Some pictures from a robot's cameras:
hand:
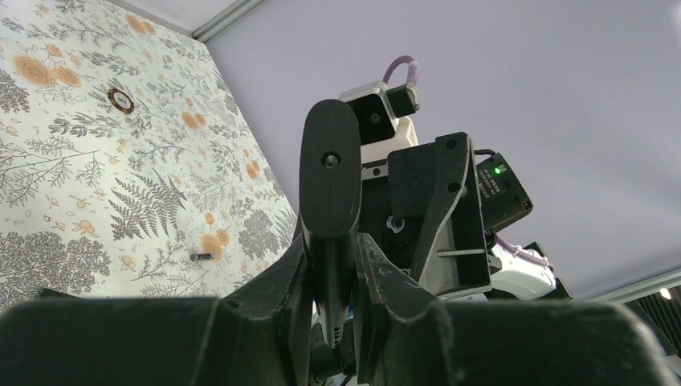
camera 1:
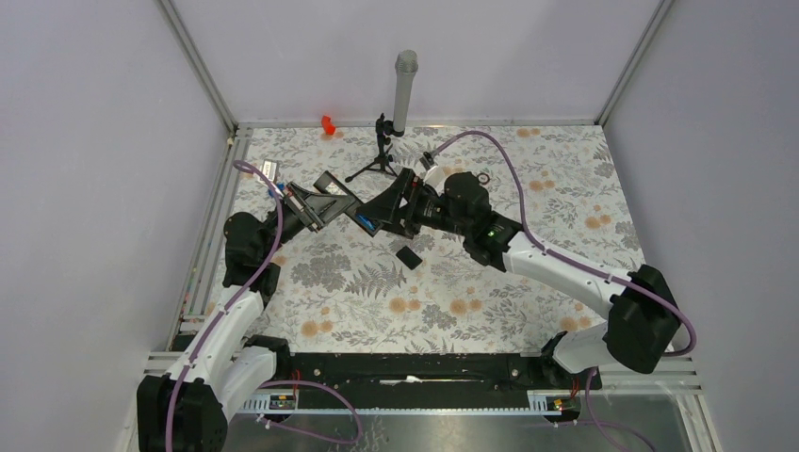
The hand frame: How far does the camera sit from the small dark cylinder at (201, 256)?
51.9cm
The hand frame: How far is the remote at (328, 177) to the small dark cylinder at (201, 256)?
49.4cm
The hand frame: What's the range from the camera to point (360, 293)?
8.9cm
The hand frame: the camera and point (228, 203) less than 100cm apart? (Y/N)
Y
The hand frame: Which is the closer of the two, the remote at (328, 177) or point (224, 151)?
the remote at (328, 177)
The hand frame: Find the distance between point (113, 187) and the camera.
43.4cm
